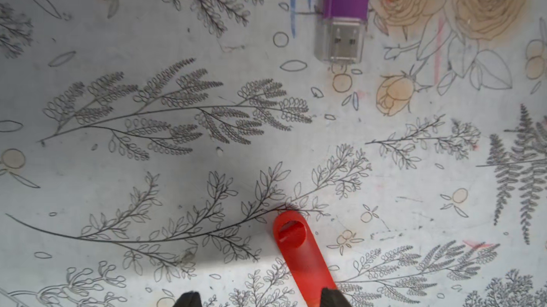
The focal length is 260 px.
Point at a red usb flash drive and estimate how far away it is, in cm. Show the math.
Position in the image: (292, 231)
Edge pixels: (291, 272), (322, 257)
Apparent size = √((322 − 291)² + (272 − 257)²) = 34 px
Actual size ≈ 1.6 cm
Distance from the camera = focal length × actual size / apparent size = 260 × 1.6 / 34 = 12.2 cm
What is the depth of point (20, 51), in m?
0.092
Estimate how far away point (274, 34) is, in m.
0.102
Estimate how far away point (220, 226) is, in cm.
11.8
